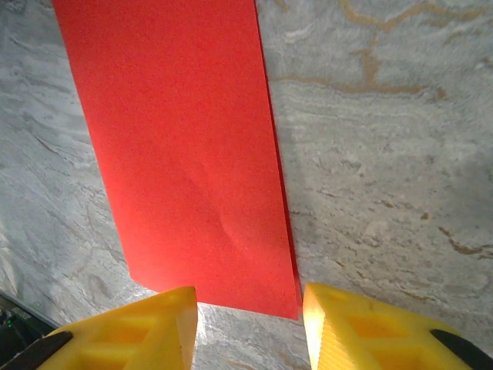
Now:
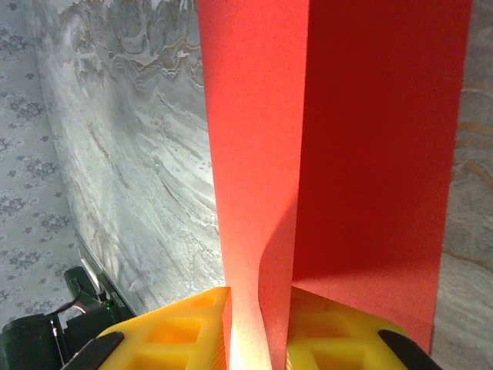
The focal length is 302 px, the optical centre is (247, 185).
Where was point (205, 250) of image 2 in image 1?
[95, 193]
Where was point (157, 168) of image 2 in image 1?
[29, 126]
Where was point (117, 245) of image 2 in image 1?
[7, 246]
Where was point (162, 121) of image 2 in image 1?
[22, 67]
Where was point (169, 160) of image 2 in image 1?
[39, 110]
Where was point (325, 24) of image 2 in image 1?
out of view
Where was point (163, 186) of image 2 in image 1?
[40, 143]
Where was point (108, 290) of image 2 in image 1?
[8, 308]
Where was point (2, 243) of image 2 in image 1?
out of view
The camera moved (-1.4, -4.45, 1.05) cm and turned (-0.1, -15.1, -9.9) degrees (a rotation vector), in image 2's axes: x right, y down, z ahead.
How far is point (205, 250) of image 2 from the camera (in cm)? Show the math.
Match in image 1: (95, 193)
Lens distortion: small
Without the rotation = (95, 193) rotated by (0.1, 15.1, 9.9) degrees = (185, 174)
Parallax in y = 174 - 250 = -76 px
Pixels from centre = 174 - 185 = -11 px
Depth = (focal length × move down - pixels from centre × move ahead) / parallax = (302 × (-4.45) - (-11) × 1.05) / (-76) = (-1343.9 - (-11.55)) / (-76) = -1332.35 / (-76) = 17.5 cm
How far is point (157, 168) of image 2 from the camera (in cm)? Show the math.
Match in image 1: (29, 126)
Lens distortion: small
Without the rotation = (29, 126) rotated by (0.1, 15.1, 9.9) degrees = (143, 108)
Parallax in y = 108 - 168 = -60 px
Pixels from centre = 108 - 185 = -77 px
Depth = (focal length × move down - pixels from centre × move ahead) / parallax = (302 × (-4.45) - (-77) × 1.05) / (-60) = (-1343.9 - (-80.85)) / (-60) = -1263.05 / (-60) = 21.1 cm
